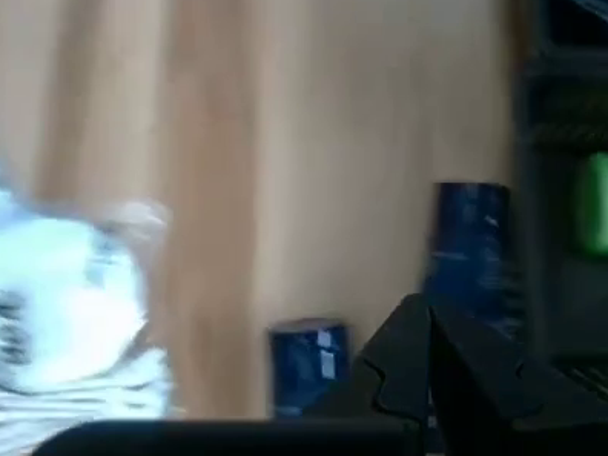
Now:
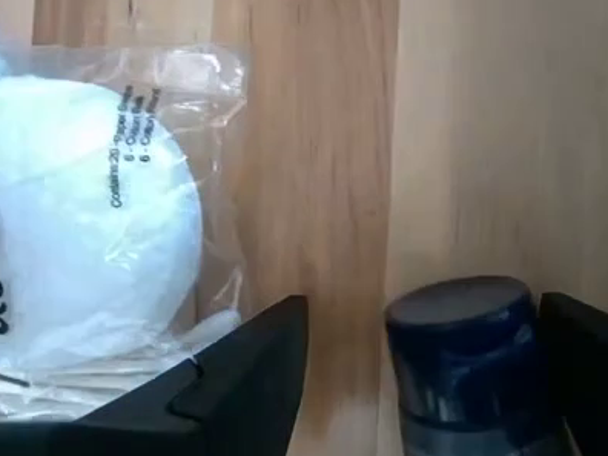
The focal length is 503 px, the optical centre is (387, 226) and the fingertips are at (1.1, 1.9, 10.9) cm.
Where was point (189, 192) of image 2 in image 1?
[136, 279]
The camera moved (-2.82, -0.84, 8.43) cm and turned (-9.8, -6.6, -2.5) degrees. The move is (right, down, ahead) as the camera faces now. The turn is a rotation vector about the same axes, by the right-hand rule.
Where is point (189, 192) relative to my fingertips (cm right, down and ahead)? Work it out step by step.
In image 1: (136, 279)
Lens distortion: small, but there's too little parallax to triangulate reliably
Depth ≈ 9.5 cm
Right of the camera = (x - centre x) · depth / focal length = (189 - 387) · 9.5 / 503 = -3.7 cm
Down from the camera = (y - centre y) · depth / focal length = (192 - 226) · 9.5 / 503 = -0.6 cm
Offset = (right, down, depth) - fingertips = (-3.7, -0.6, 9.5) - (1.1, 1.9, 10.9) = (-4.8, -2.5, -1.4) cm
Is that point where the fingertips would close? no
